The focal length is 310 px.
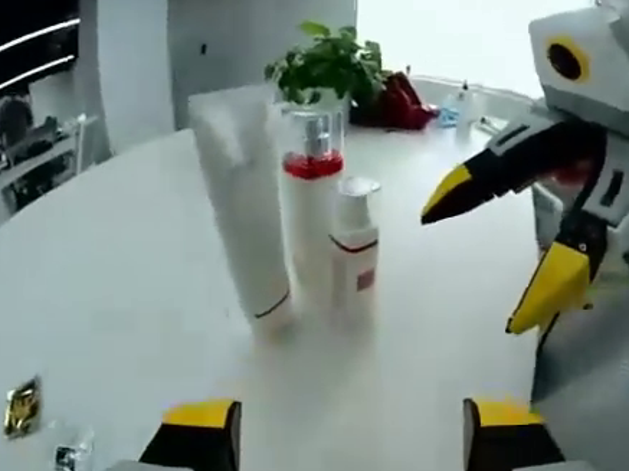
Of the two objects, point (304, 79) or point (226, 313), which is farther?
point (304, 79)

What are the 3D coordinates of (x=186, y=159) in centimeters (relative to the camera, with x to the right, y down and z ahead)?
(-33.0, -19.8, 71.7)

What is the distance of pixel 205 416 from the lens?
0.085m

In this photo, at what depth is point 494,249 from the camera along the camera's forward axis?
33.7cm

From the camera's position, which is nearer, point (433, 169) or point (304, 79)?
point (433, 169)

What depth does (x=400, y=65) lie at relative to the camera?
6.691ft

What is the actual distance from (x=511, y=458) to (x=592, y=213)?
0.118 m

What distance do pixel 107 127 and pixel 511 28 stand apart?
127.25 inches

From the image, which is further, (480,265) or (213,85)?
(213,85)

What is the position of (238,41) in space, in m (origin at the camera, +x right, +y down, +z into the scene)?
(-0.802, -1.921, 2.509)

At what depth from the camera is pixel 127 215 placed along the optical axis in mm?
468

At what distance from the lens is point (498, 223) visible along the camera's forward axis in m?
0.393

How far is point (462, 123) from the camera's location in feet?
3.145

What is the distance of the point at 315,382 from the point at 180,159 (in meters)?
0.699

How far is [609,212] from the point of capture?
0.093m

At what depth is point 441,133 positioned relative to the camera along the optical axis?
2.967 ft

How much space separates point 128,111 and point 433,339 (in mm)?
2940

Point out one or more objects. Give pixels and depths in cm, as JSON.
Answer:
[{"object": "white tabletop", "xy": [100, 293], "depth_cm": 29.6}, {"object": "red-collared pump bottle", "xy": [311, 199], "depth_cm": 22.1}, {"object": "small white bottle", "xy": [354, 242], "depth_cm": 19.9}]
